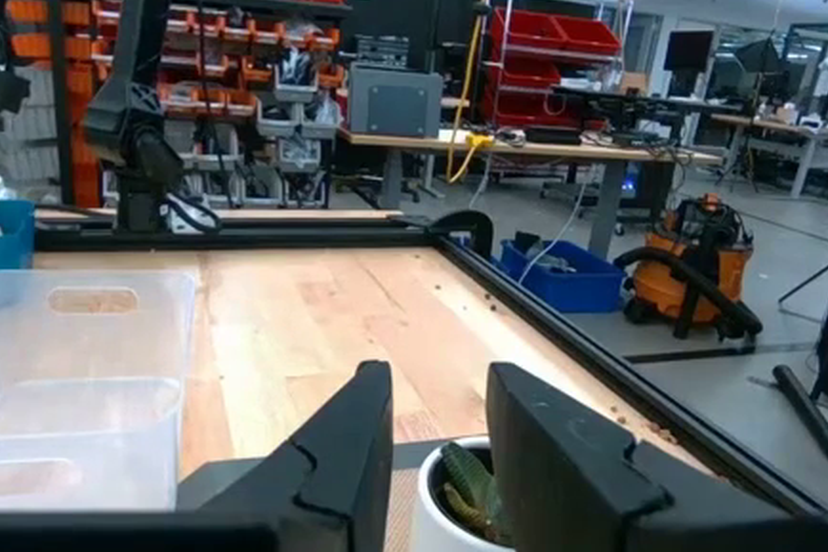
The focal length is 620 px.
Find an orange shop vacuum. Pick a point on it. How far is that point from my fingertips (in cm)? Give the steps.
Where the fingertips would meet: pixel (441, 386), depth: about 10.9 cm
Orange shop vacuum: pixel (693, 256), depth: about 263.4 cm
Forward = object depth - fingertip depth = 263.4 - 10.9 = 252.5 cm
Right of the fingertips: about 132.5 cm
Down from the fingertips: about -12.1 cm
Straight-line distance = sqrt(forward^2 + right^2 + down^2) = sqrt(252.5^2 + 132.5^2 + (-12.1)^2) = 285.4 cm
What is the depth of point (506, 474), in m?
0.094
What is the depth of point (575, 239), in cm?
352.7
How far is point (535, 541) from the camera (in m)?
0.083
